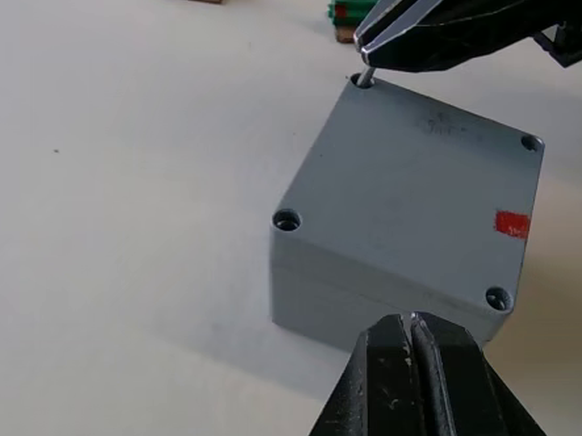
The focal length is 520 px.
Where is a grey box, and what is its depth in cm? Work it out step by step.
Location: (403, 214)
Opposite edges: (289, 187), (520, 272)
Size in pixels = √((520 − 289)² + (272 − 187)²) = 246 px
Physical size ≈ 7.0 cm
Distance from the camera = focal length × physical size ÷ size in pixels = 520 × 7.0 ÷ 246 = 14.8 cm
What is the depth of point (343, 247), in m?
0.14
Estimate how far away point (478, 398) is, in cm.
6.7
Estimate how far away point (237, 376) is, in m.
0.17
